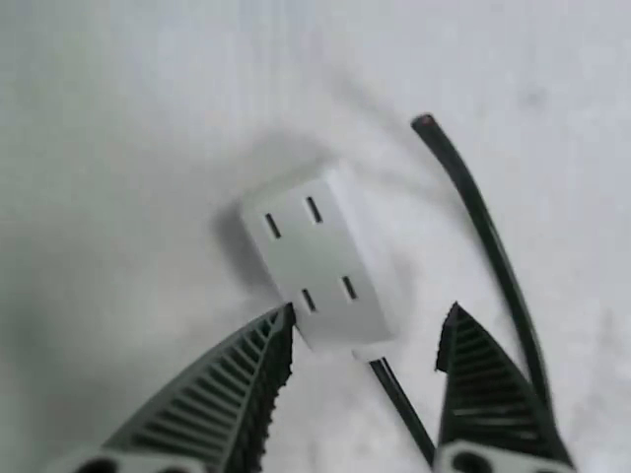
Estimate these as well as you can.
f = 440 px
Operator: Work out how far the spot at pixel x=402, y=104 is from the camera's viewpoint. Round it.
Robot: 5 in.
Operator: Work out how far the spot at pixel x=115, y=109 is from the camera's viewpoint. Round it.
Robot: 5 in.
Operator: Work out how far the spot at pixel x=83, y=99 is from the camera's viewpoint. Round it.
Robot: 5 in.
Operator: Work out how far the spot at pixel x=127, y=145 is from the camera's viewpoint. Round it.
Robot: 5 in.
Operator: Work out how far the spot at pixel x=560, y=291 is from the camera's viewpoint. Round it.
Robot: 5 in.
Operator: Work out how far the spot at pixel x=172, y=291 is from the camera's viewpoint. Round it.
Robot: 5 in.
